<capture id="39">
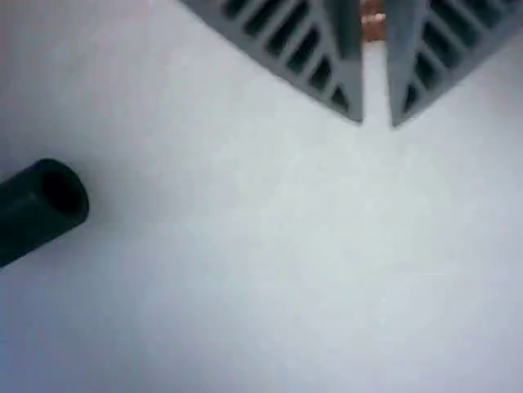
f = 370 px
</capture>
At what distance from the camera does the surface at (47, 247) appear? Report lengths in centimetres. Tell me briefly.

19.3 cm.

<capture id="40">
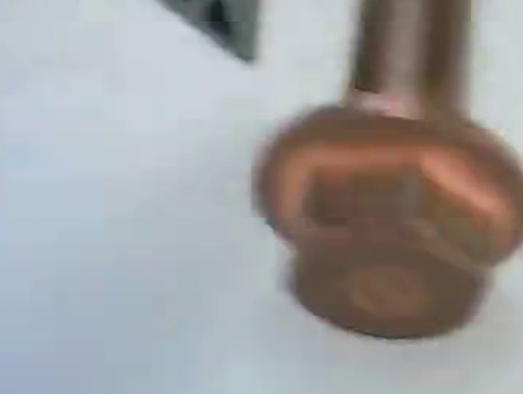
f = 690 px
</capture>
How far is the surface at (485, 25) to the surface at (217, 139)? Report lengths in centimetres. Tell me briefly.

Roughly 6.4 cm.

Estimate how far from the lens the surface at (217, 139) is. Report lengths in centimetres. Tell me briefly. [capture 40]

15.8 cm, roughly.

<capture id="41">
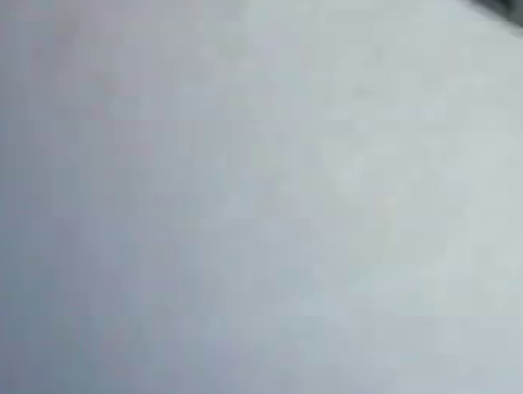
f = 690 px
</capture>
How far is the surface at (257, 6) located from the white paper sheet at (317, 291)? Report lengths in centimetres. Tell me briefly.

approx 9.2 cm

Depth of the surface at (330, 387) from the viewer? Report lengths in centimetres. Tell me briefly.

Depth: 17.7 cm.

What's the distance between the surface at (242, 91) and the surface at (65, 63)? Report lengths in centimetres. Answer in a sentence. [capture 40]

They're about 3.9 cm apart.

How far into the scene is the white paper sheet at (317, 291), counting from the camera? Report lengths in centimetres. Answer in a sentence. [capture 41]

I'd say 19.0 cm.

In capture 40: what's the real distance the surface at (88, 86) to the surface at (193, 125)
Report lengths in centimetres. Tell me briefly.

Looks like 2.4 cm.

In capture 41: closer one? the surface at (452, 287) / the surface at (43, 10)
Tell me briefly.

The surface at (452, 287), it seems.

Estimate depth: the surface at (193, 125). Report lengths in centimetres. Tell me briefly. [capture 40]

15.8 cm.

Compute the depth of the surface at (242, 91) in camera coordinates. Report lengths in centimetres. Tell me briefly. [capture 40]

About 15.1 cm.

